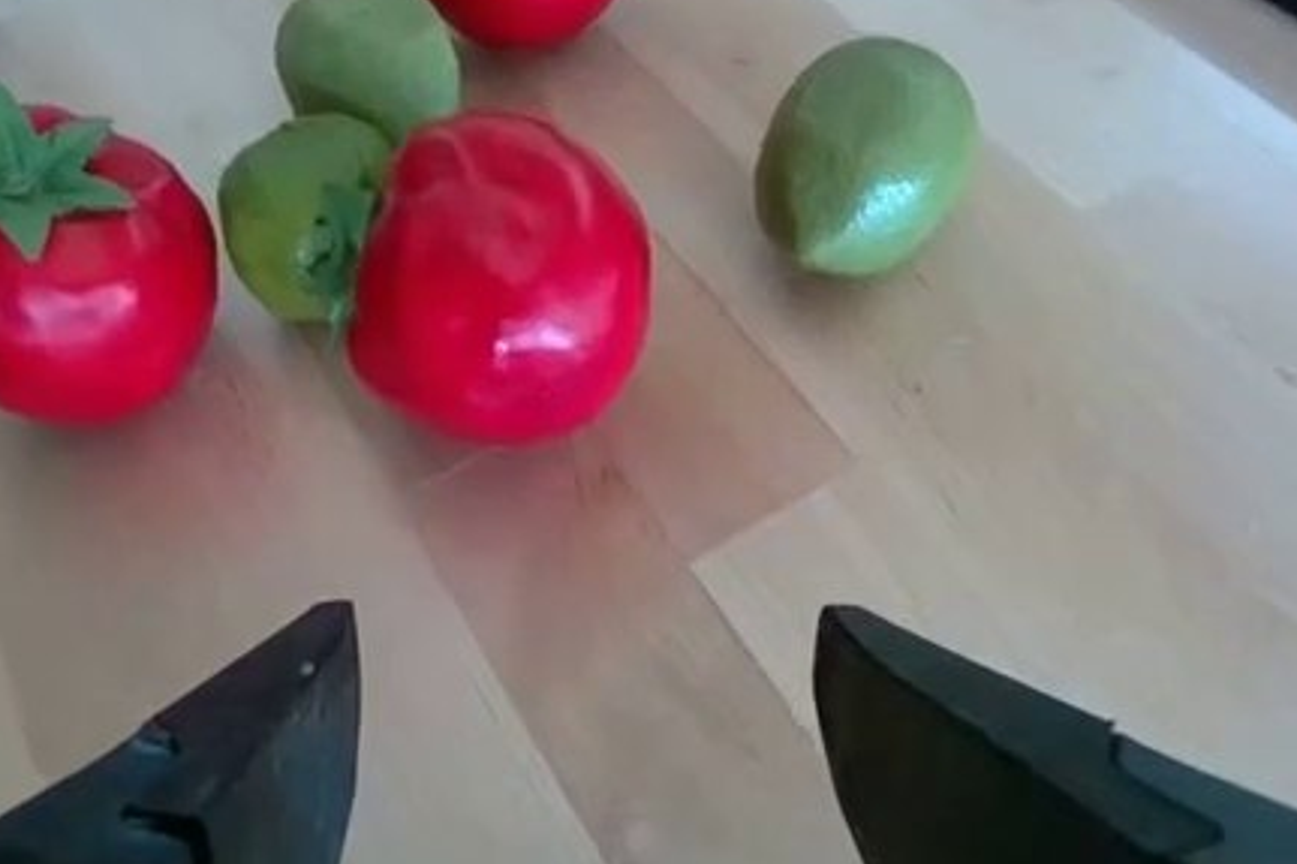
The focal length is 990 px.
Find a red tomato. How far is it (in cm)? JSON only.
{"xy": [498, 320], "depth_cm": 18.7}
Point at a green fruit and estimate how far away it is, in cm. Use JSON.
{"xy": [868, 155], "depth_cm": 21.9}
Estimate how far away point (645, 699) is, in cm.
19.9
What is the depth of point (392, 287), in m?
0.191
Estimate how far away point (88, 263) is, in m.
0.200
